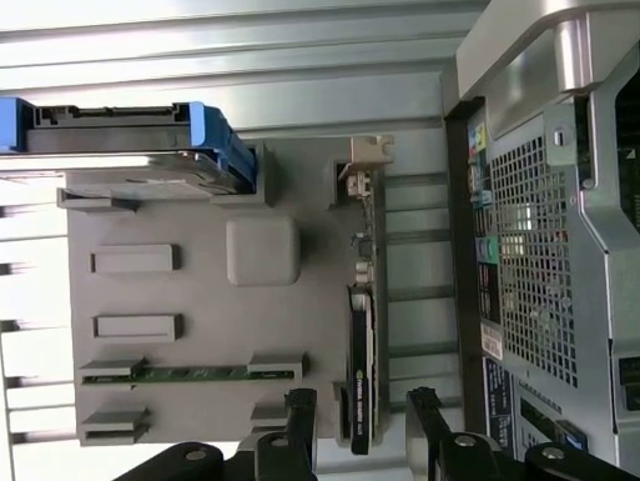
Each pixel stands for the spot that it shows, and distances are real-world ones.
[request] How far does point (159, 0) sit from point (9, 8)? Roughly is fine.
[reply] They're about 105 millimeters apart.
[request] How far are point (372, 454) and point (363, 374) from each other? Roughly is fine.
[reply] My estimate is 114 millimeters.
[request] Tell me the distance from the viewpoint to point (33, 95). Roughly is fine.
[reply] I'd say 352 millimeters.
